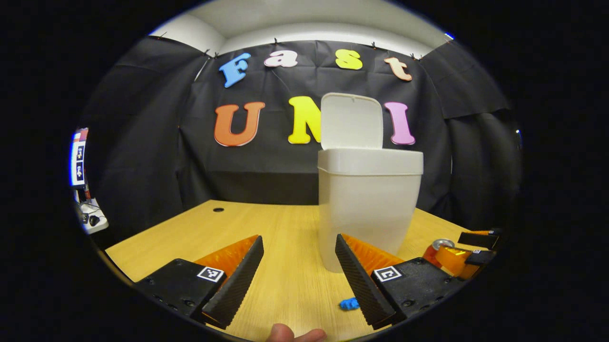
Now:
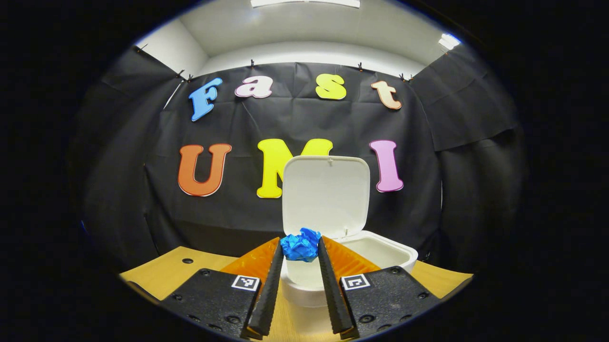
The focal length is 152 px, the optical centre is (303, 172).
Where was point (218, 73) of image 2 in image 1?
[244, 50]
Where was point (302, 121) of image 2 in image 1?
[326, 84]
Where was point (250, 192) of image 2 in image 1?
[282, 139]
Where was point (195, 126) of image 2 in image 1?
[228, 91]
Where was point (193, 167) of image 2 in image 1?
[230, 122]
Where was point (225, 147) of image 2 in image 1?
[259, 104]
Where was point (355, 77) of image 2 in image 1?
[370, 53]
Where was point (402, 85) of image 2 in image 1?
[413, 63]
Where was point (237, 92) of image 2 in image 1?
[266, 63]
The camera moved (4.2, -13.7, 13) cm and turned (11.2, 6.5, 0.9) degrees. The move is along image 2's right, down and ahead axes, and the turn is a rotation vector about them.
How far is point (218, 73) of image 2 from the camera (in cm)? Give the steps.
In image 1: (244, 50)
Lens distortion: too large to triangulate
Estimated depth ≈ 73.0 cm
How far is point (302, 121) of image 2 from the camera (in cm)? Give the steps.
In image 1: (326, 84)
Lens distortion: too large to triangulate
Estimated depth ≈ 77.1 cm
